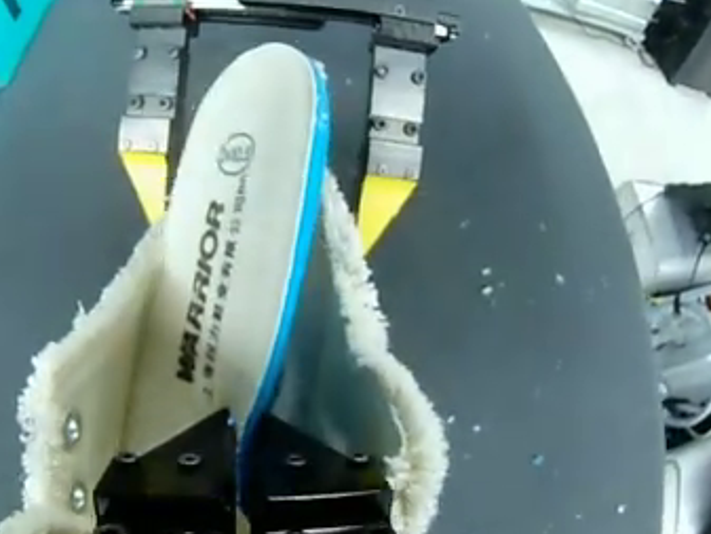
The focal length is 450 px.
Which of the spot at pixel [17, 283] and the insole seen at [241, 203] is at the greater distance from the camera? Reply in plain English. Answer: Of the spot at pixel [17, 283] and the insole seen at [241, 203], the one with the larger depth is the spot at pixel [17, 283].
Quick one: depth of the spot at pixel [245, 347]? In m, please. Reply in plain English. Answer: The estimated depth of the spot at pixel [245, 347] from the camera is 0.103 m.
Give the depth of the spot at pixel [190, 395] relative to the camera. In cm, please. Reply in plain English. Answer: The distance from the camera to the spot at pixel [190, 395] is 10.2 cm.
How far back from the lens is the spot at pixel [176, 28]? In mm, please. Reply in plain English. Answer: Relative to the camera, the spot at pixel [176, 28] sits at a depth of 144 mm.
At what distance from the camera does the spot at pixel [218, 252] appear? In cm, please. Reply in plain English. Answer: The depth of the spot at pixel [218, 252] is 10.6 cm.
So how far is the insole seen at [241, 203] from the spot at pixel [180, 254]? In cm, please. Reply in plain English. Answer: The insole seen at [241, 203] and the spot at pixel [180, 254] sit about 2.1 cm from each other.
